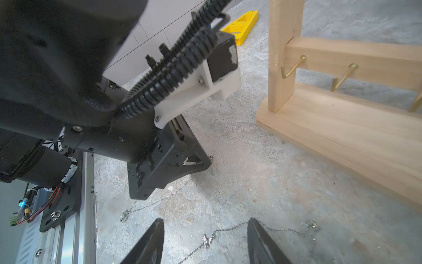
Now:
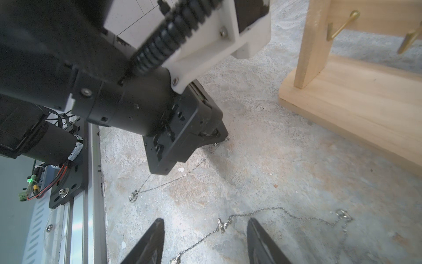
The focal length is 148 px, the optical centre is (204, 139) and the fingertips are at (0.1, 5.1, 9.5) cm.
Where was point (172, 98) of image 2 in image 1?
[155, 131]
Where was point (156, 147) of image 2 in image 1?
[138, 174]
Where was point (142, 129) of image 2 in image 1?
[126, 157]
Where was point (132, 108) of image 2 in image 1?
[118, 141]
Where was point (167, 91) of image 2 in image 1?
[150, 125]
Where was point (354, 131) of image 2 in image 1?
[318, 149]
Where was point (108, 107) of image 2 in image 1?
[96, 140]
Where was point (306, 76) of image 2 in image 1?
[276, 102]
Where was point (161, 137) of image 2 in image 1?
[143, 164]
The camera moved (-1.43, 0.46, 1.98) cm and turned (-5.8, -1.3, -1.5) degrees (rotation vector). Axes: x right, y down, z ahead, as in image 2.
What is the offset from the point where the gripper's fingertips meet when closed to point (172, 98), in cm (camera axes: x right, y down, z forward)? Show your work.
Match in image 1: (155, 131)
Lens distortion: small, but non-square pixels can throw off triangulation
Depth ≈ 12.3 cm
Right of the camera ≈ -2.6 cm
Down from the camera ≈ -3.2 cm
From the fingertips = (right, down, depth) − fingertips = (-2.6, -3.2, 12.3) − (0.1, 5.1, 9.5) = (-2.7, -8.3, 2.8) cm
Is that point where the fingertips would close? no
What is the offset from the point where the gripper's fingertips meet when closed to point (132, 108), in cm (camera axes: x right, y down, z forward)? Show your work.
Match in image 1: (118, 141)
Lens distortion: small, but non-square pixels can throw off triangulation
Depth ≈ 11.4 cm
Right of the camera ≈ -5.5 cm
Down from the camera ≈ -2.2 cm
From the fingertips = (right, down, depth) − fingertips = (-5.5, -2.2, 11.4) − (0.1, 5.1, 9.5) = (-5.6, -7.3, 1.9) cm
Is that point where the fingertips would close? no
